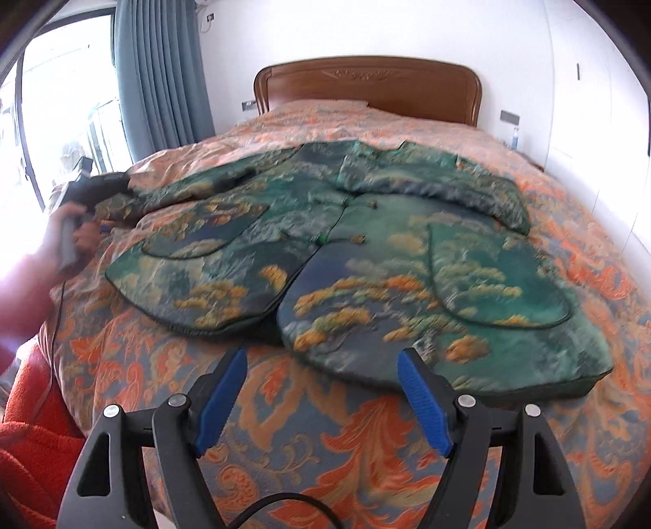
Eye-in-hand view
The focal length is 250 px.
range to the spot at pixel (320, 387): 16.0 centimetres.
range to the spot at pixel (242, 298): 18.4 centimetres.
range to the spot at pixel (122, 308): 24.7 centimetres.
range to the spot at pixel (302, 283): 19.0 centimetres.
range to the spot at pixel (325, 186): 37.3 centimetres.
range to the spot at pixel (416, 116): 146.2 centimetres.
